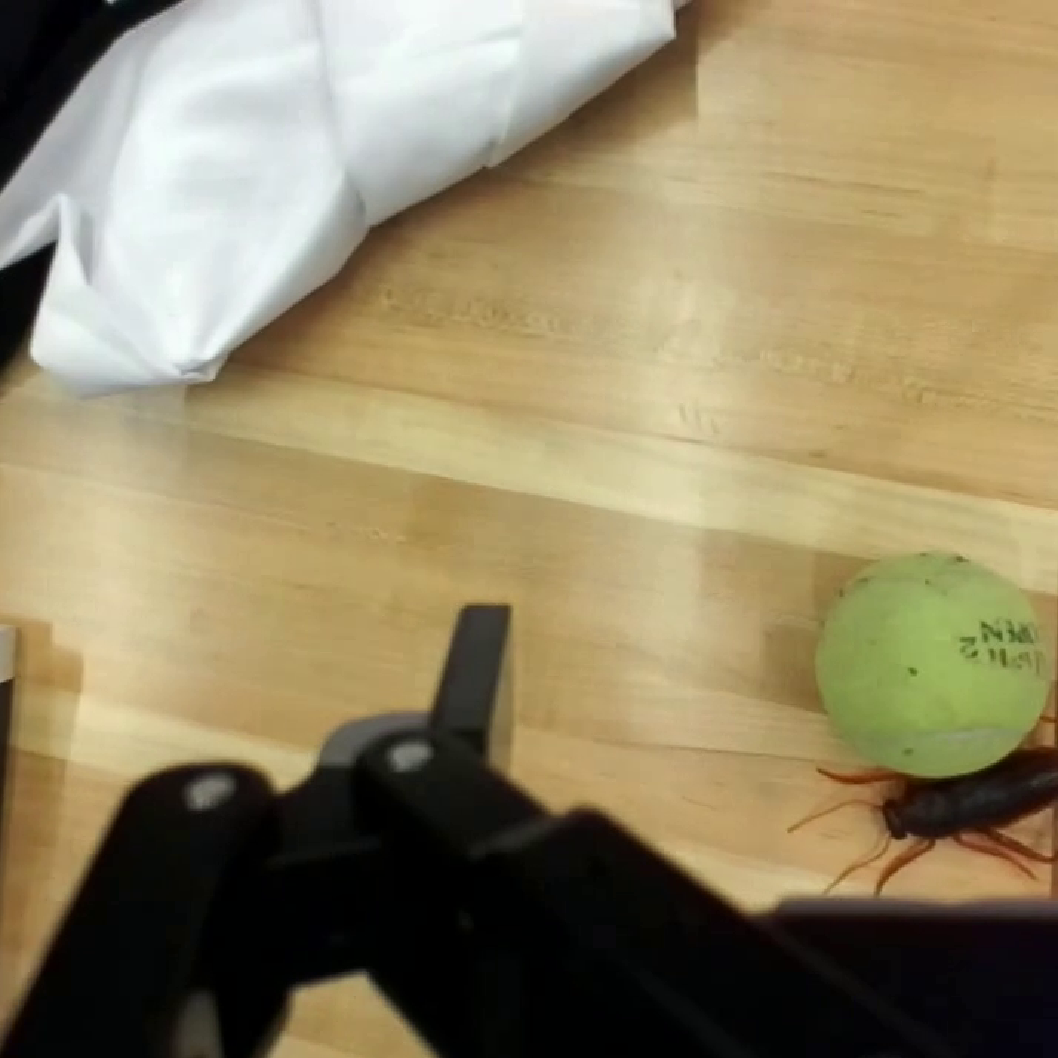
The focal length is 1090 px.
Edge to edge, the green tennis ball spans 6.1 centimeters.
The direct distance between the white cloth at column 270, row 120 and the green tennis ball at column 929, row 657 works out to 26.4 centimeters.
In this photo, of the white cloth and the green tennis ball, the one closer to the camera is the green tennis ball.
